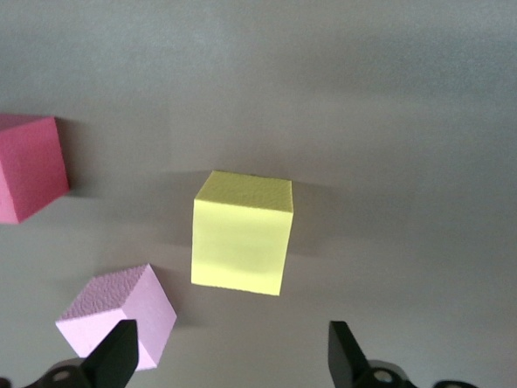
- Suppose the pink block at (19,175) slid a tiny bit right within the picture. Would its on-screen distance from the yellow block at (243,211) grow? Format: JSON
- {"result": "no"}
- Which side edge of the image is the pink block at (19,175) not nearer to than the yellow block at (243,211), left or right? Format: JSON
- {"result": "right"}
